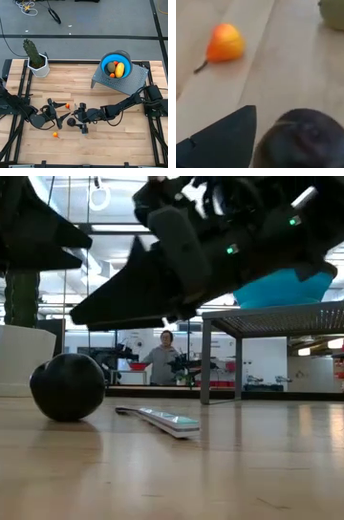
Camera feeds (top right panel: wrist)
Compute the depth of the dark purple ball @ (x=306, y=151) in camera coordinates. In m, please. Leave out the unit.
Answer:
0.129
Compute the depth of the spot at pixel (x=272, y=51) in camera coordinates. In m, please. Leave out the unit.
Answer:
0.255
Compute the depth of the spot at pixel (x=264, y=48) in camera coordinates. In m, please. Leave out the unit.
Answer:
0.259
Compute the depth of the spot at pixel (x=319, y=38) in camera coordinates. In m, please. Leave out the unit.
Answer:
0.268
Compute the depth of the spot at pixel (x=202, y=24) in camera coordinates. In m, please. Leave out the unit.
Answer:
0.284
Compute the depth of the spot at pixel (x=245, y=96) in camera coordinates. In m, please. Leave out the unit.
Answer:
0.220
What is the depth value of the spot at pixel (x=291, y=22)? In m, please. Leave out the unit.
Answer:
0.285
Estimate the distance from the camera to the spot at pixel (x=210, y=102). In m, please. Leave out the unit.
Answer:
0.218
